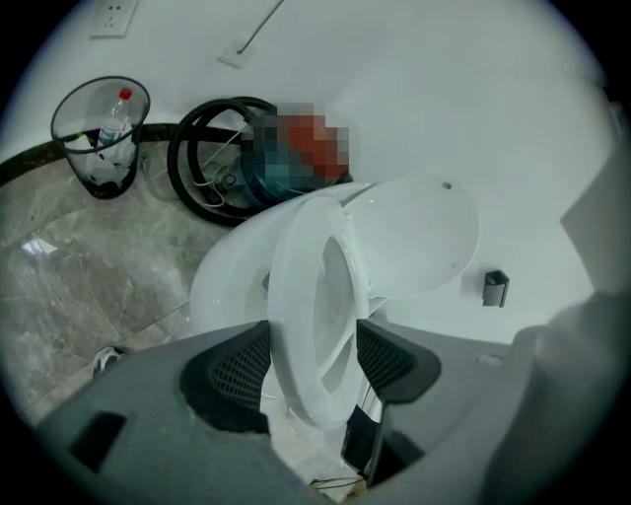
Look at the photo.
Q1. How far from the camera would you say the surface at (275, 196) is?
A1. Somewhere near 56.2 centimetres.

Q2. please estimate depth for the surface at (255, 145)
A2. It's about 45.0 centimetres away.

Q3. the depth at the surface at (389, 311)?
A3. 90.8 centimetres or so.

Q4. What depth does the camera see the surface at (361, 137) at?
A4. It's about 63.9 centimetres away.

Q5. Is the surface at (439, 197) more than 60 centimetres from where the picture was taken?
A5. No

